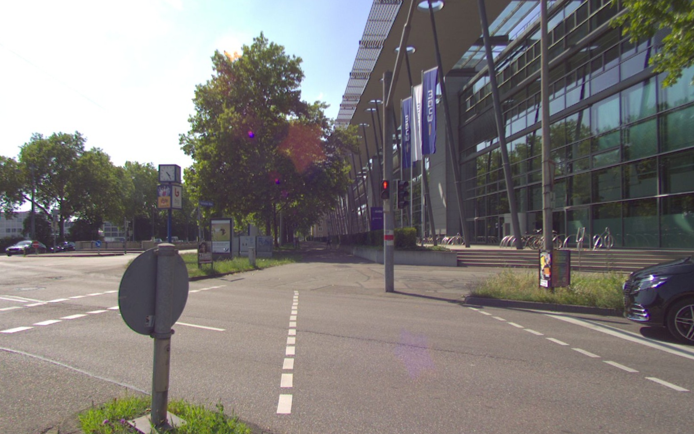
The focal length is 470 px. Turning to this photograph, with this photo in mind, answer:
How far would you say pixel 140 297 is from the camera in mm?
11708

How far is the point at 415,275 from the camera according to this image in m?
18.0

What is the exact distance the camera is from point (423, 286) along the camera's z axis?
47.2 ft

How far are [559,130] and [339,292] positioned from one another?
89.5ft

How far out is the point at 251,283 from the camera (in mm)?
15808

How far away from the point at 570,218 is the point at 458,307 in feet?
80.2

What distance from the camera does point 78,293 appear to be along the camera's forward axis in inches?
480

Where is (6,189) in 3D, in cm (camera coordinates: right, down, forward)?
(-4404, -356, 5672)

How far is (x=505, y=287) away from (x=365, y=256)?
706 inches

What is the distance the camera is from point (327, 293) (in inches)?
528

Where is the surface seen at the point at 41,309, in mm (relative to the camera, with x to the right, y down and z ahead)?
(-6452, 1890, 9275)

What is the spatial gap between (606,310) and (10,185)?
2684 inches

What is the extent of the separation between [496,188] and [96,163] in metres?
55.5

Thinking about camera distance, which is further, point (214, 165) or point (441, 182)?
point (441, 182)

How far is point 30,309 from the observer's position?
913 centimetres

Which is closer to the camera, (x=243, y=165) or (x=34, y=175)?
(x=243, y=165)

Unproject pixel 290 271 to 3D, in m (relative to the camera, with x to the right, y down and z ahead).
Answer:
(-2.52, 2.32, 20.39)

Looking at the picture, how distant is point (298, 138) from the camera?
3674 centimetres

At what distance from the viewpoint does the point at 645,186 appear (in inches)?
1739

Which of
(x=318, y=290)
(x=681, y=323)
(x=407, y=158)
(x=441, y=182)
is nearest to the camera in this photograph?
(x=681, y=323)

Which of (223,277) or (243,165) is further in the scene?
(243,165)

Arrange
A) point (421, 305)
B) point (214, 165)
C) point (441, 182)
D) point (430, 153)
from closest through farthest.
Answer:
point (421, 305)
point (430, 153)
point (214, 165)
point (441, 182)

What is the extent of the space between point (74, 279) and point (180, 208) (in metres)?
9.06
